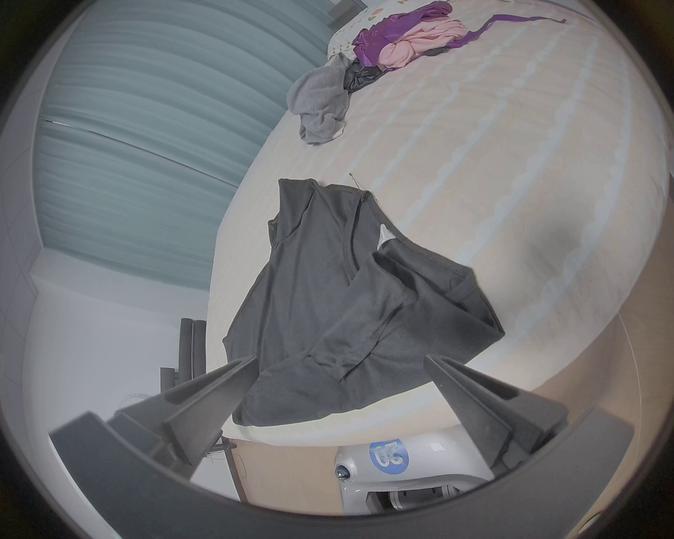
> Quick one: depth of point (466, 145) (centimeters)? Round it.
15
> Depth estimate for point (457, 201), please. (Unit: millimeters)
155
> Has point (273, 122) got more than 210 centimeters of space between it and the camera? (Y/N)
N
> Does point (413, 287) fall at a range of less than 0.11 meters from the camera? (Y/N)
N
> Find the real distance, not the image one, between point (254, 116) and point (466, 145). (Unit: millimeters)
1576
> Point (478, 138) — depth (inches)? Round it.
6
